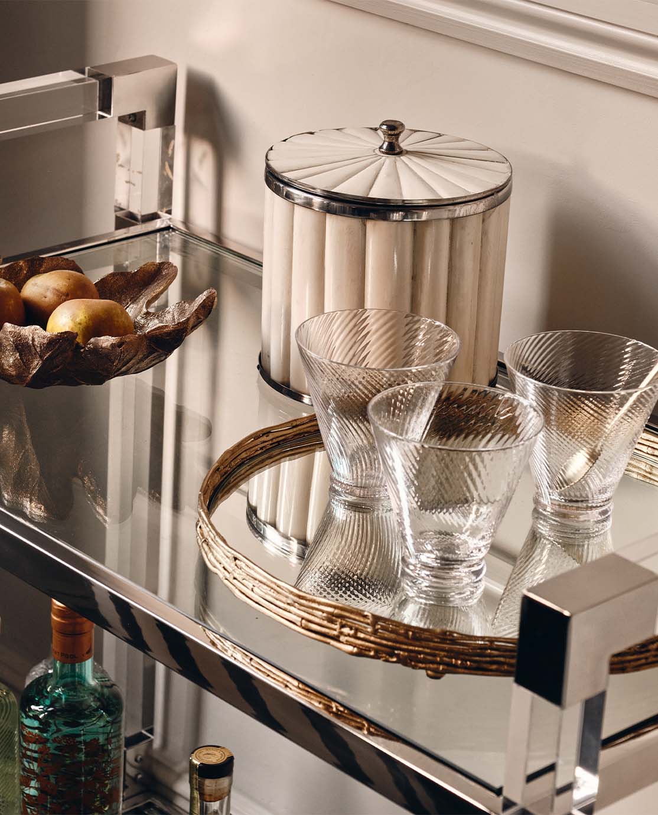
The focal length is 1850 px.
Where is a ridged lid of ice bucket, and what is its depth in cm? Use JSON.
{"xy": [387, 173], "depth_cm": 123.1}
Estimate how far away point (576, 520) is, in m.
1.15
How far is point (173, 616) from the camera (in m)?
1.05
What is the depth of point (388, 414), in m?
1.10
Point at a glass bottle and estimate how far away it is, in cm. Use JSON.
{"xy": [48, 669], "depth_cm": 149.8}
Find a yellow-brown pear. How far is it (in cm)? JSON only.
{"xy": [90, 319], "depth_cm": 127.4}
